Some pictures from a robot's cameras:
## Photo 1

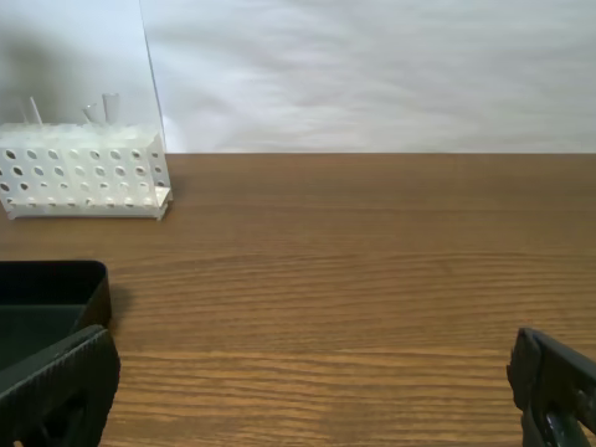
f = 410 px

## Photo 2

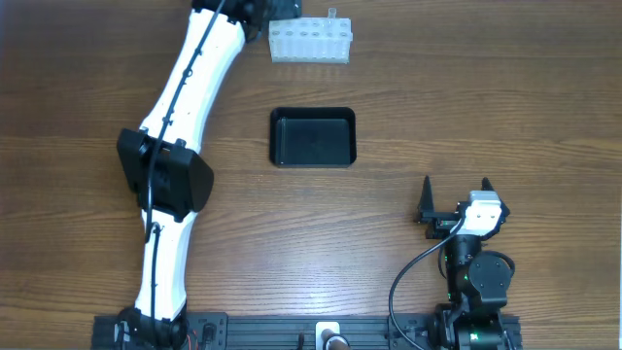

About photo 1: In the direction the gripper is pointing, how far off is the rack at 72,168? 34.1 centimetres
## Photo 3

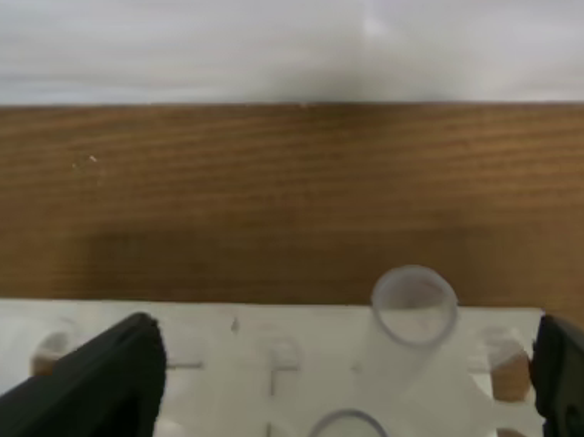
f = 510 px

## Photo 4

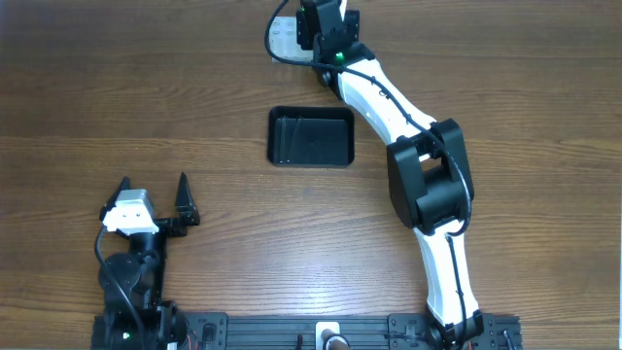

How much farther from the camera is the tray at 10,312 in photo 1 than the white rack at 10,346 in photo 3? 20.3 centimetres
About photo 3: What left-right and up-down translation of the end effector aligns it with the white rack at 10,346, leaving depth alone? Left: 9.3 centimetres and down: 2.9 centimetres
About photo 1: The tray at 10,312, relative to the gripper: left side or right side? Left
